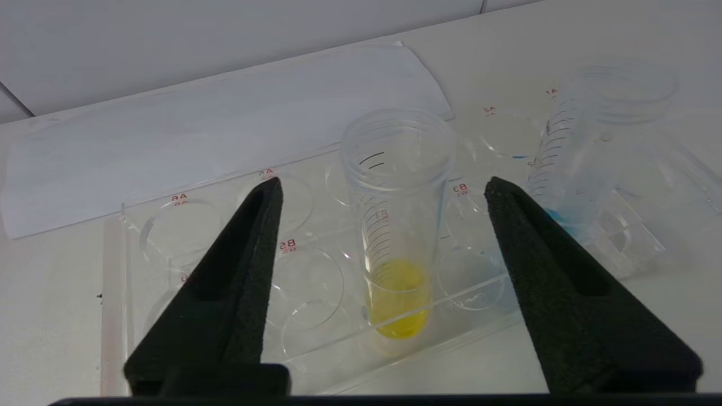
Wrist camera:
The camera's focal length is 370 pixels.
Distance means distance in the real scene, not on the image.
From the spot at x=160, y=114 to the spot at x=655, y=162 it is 36 centimeters.
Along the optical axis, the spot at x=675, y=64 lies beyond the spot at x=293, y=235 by 9 centimeters.
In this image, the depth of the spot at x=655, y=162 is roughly 25 centimeters.
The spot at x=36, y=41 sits 24 centimeters from the camera.
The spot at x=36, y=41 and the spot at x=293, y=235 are 22 centimeters apart.
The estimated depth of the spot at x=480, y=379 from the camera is 18 centimeters.
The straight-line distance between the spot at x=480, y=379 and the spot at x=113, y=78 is 33 centimeters.
